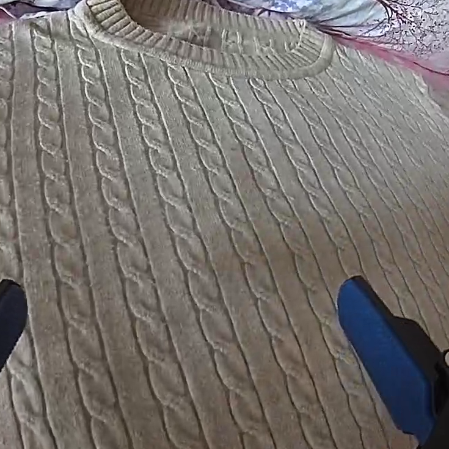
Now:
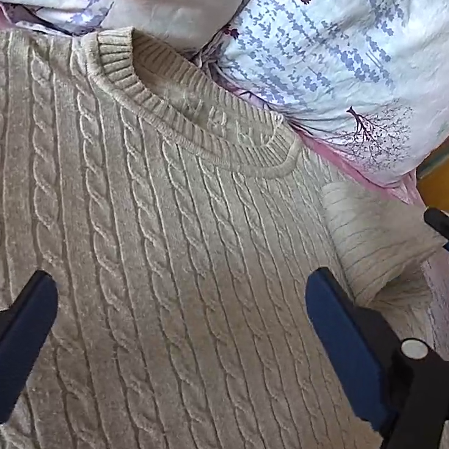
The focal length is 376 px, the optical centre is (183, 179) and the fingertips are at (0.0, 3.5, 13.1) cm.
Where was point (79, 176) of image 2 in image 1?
[81, 110]
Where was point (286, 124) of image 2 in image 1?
[312, 28]
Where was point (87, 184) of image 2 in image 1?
[90, 115]
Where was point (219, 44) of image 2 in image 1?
out of view
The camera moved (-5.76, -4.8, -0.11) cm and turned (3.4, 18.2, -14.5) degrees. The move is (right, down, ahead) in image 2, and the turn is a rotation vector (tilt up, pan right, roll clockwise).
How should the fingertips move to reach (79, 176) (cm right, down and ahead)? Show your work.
Same point in image 1: (81, 110)
Lens distortion: small
With the camera's turn undone = (81, 110) rotated by (-3.4, -18.2, 14.5) degrees = (-39, 82)
Disparity in x = -39 − 79 = -118 px
Pixels from centre = -39 − 183 = -222 px
Depth = (focal length × move right − pixels from centre × move ahead) ÷ disparity = (376 × (-5.76) − (-222) × (-0.11)) ÷ (-118) = (-2165.76 − 24.42) ÷ (-118) = -2190.18 ÷ (-118) = 18.6 cm
Right of the camera ≈ -5.3 cm
Down from the camera ≈ -0.1 cm
Offset = (right, down, depth) − fingertips = (-5.3, -0.1, 18.6) − (0.0, 3.5, 13.1) = (-5.3, -3.6, 5.5) cm
Is that point where the fingertips would close? no
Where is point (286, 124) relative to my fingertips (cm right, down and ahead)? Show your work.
Same point in image 1: (312, 28)
Lens distortion: too large to triangulate
Estimated depth ≈ 35.7 cm
Right of the camera ≈ 10.1 cm
Down from the camera ≈ -5.4 cm
Offset = (right, down, depth) − fingertips = (10.1, -5.4, 35.7) − (0.0, 3.5, 13.1) = (10.1, -8.9, 22.6) cm
Is that point where the fingertips would close? no
